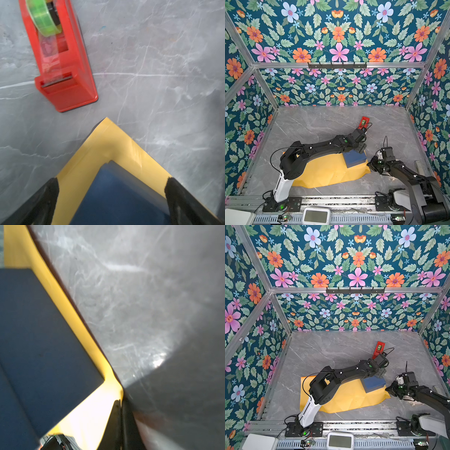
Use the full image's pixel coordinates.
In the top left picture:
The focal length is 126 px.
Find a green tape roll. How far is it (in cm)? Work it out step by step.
Pixel: (43, 17)
Edge pixels: (32, 20), (57, 12)
Size in pixels = √((57 − 32)² + (20 − 12)²) = 26 px
Real size ≈ 2.8 cm
Distance from the camera = focal length × real size / size in pixels = 126 × 2.8 / 26 = 13.6 cm
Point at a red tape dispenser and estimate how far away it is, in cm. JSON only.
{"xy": [65, 78], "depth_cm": 12.2}
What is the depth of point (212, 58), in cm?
18.4
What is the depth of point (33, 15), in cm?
13.2
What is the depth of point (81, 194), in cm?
15.7
